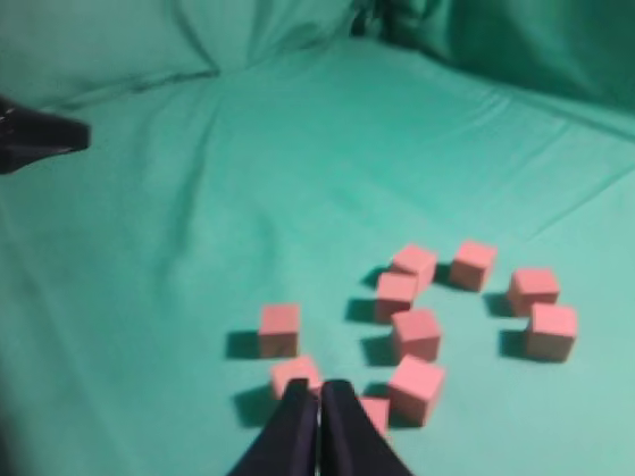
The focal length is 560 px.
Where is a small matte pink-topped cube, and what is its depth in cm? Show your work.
Pixel: (417, 330)
Edge pixels: (392, 335), (441, 335)
Apparent span = 441 - 392 = 49 px
Actual span ≈ 3.7 cm
Distance = focal length × actual span / apparent span = 560 × 3.7 / 49 = 42.3 cm
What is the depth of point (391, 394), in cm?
39.3
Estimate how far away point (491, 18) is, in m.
0.89
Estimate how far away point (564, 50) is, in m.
0.81
